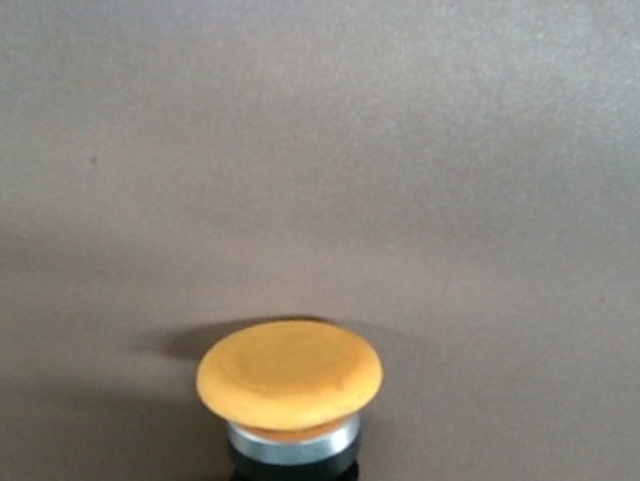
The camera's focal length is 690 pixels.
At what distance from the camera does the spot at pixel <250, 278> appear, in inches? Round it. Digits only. 6
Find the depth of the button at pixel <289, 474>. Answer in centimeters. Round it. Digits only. 14
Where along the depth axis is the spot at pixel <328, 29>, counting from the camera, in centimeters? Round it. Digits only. 15
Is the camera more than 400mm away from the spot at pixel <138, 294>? no
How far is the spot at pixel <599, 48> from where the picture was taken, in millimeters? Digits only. 154
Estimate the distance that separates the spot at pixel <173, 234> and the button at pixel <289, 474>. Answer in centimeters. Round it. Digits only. 6
